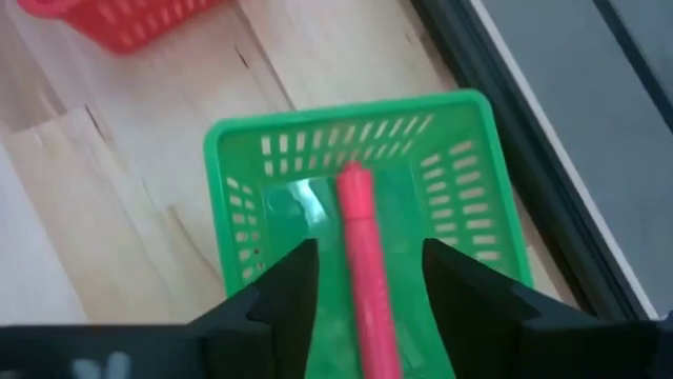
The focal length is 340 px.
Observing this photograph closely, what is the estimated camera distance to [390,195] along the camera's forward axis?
0.609 ft

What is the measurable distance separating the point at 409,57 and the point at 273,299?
17.8 cm

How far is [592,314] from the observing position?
0.649 feet

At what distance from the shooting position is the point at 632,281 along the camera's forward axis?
194mm

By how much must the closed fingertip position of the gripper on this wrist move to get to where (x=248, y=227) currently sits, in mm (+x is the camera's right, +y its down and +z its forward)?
(-47, -4, 29)

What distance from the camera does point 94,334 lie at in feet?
0.116

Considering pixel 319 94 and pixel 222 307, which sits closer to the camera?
pixel 222 307

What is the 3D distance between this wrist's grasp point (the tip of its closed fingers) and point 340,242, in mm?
68

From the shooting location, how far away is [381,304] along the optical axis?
16.2 centimetres

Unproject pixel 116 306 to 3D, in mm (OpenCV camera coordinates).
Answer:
(-103, 53, 157)

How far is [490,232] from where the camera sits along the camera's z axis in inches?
5.83

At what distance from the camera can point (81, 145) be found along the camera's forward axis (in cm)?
16.4

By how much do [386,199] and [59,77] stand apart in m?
0.175

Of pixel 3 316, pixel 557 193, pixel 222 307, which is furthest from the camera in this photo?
pixel 557 193

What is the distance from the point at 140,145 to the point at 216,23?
77mm

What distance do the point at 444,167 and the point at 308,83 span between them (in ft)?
0.283

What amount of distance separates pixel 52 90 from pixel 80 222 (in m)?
0.067

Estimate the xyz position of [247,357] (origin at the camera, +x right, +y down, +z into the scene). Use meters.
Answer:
(-0.013, 0.023, 0.048)

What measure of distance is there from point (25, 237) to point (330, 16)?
19.0 centimetres

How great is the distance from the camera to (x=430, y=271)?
0.320 feet

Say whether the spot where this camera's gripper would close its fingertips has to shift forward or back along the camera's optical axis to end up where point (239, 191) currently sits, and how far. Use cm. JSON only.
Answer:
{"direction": "forward", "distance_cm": 2.5}

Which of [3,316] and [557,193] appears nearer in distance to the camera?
[3,316]

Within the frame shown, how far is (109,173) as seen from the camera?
164 millimetres

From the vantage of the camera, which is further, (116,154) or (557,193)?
(557,193)

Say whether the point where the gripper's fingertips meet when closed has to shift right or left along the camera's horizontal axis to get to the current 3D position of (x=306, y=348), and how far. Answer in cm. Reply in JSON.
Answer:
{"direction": "left", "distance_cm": 1.8}

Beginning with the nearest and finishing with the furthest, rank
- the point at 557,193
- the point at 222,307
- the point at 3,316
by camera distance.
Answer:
the point at 222,307
the point at 3,316
the point at 557,193

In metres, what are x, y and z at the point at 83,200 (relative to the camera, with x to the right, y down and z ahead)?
(-0.121, 0.004, 0.160)
